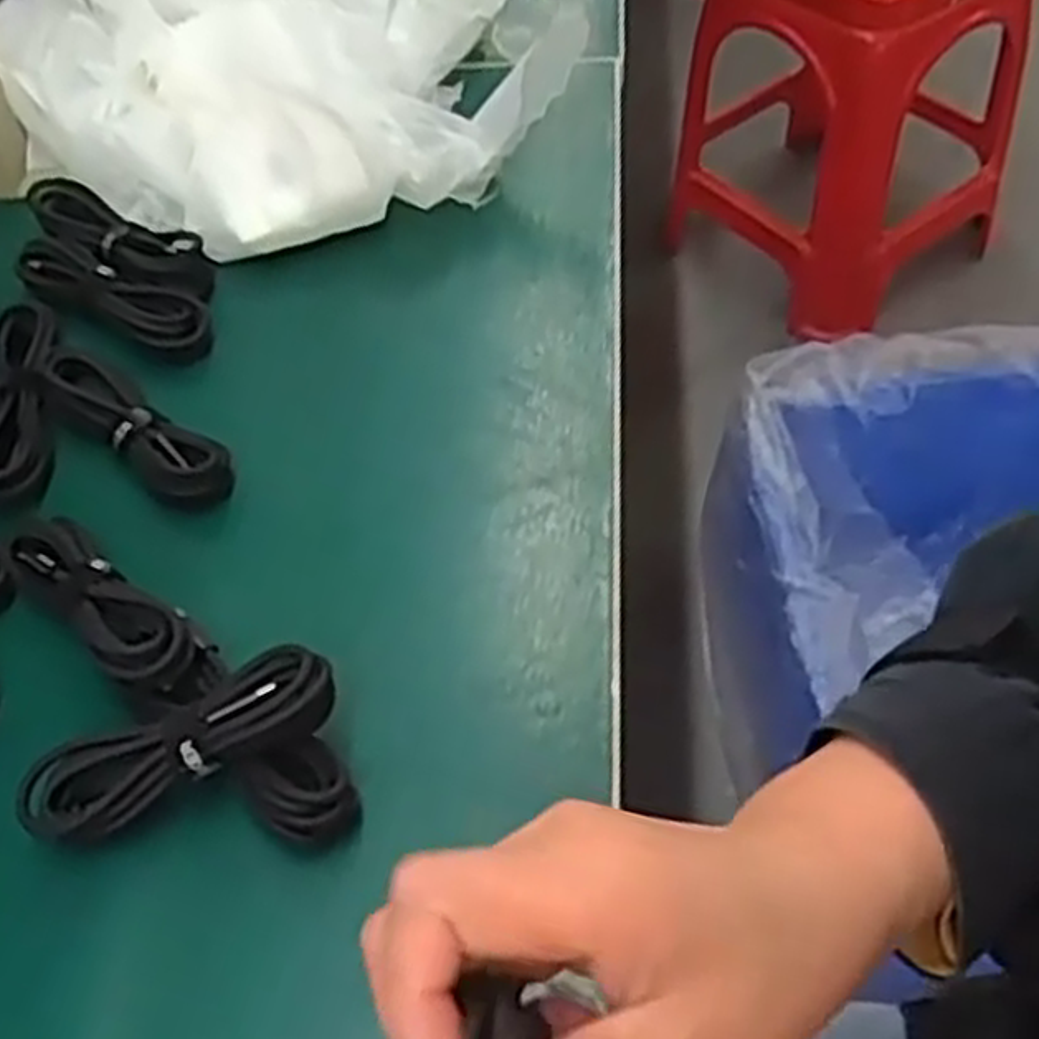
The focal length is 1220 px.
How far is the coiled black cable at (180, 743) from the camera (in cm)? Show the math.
Edges: (22, 825), (332, 671)
Real size ≈ 11.8 cm
Size in the image = √((332 − 22)² + (825 − 671)²) = 346 px
Distance = focal length × real size / size in the image = 1220 × 11.8 / 346 = 41.6 cm
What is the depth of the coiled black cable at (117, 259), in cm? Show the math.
Edges: (25, 247), (213, 333)
Real size ≈ 9.9 cm
Size in the image = √((213 − 25)² + (333 − 247)²) = 207 px
Distance = focal length × real size / size in the image = 1220 × 9.9 / 207 = 58.3 cm
